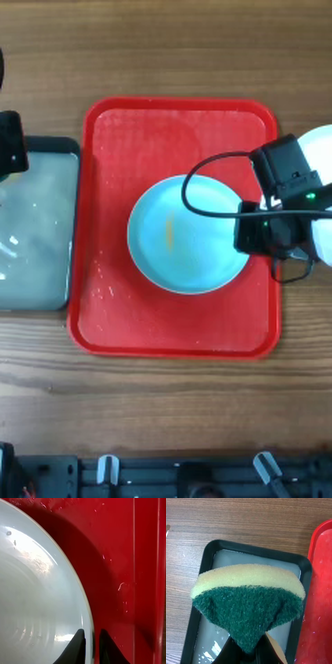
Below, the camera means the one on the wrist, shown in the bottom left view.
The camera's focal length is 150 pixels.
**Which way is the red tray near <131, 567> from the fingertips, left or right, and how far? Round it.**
right by 1in

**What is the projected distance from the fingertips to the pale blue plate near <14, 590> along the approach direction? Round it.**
1in

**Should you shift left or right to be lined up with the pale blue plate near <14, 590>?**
left

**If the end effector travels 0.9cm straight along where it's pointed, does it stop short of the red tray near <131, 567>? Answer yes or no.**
yes

